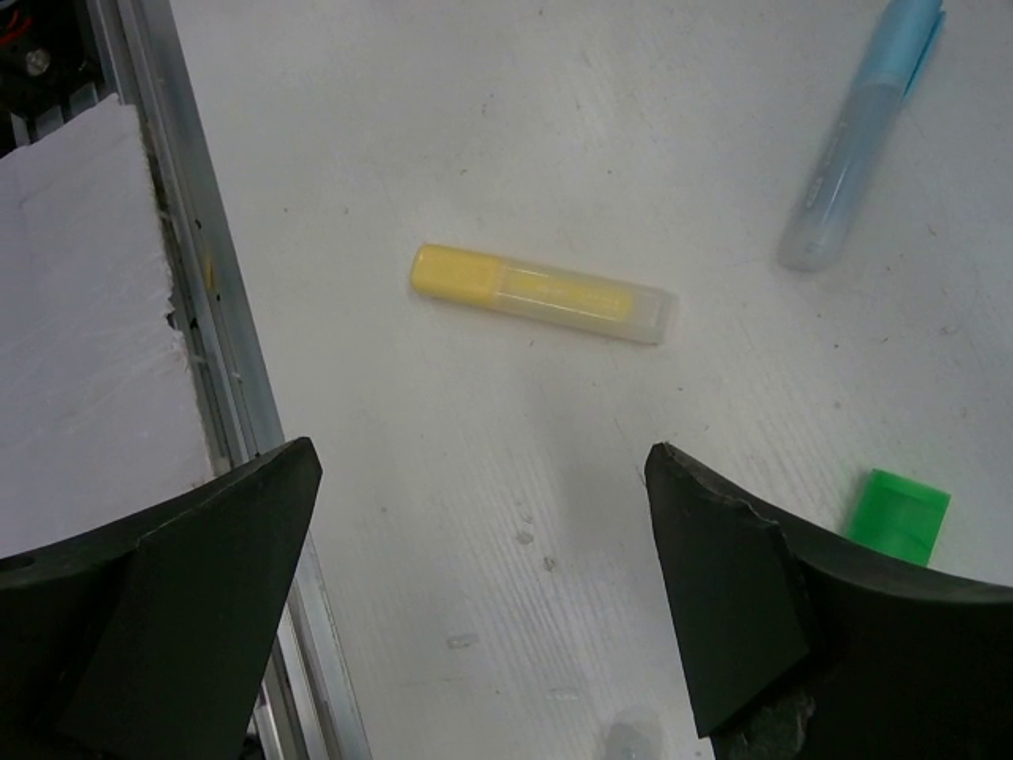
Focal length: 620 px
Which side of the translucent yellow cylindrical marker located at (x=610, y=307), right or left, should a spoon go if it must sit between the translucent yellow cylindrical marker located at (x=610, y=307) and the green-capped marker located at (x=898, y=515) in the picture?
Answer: right
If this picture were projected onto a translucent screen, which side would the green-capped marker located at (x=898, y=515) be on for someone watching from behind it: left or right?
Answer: left
